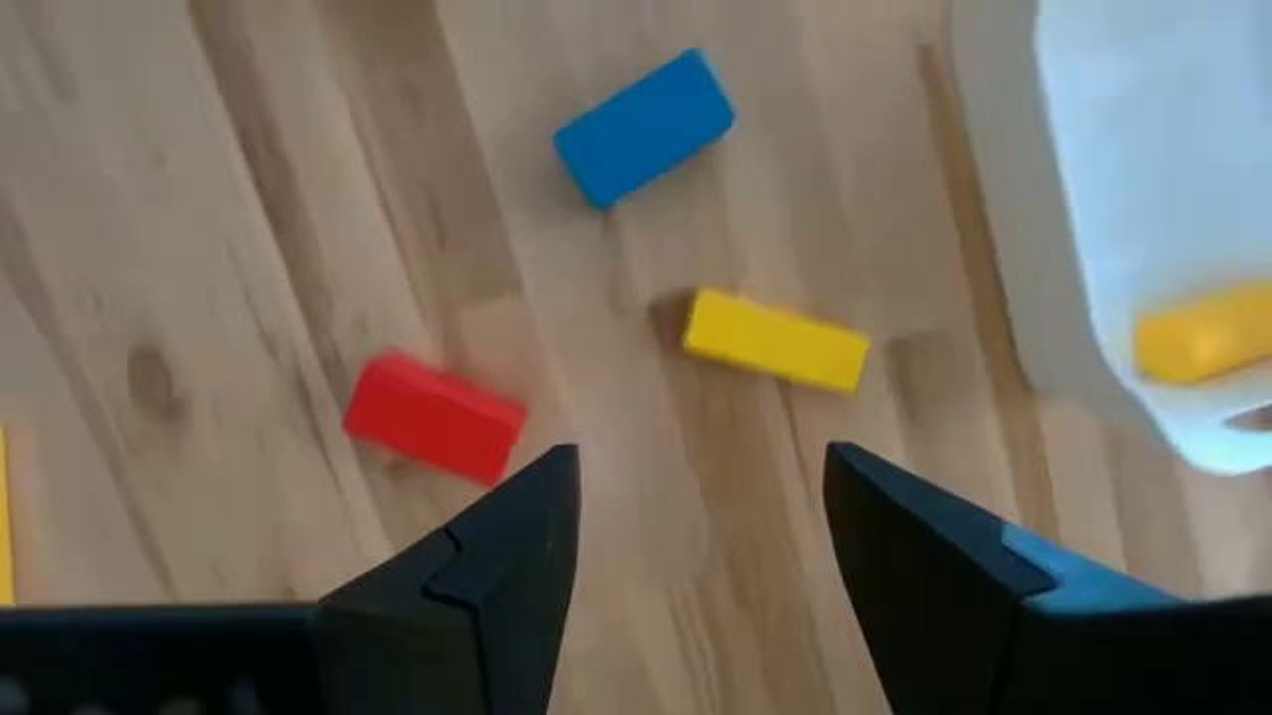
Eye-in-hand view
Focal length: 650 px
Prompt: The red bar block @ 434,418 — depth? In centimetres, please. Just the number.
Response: 23.4

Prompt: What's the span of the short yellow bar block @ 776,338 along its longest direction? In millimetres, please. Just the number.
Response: 75

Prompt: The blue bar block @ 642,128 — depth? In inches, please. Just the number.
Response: 8.9

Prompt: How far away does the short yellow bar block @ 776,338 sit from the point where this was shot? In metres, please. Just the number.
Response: 0.253

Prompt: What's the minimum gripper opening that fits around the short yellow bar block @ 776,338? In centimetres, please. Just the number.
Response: 2.5

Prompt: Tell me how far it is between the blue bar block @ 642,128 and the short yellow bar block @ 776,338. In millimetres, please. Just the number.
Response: 94

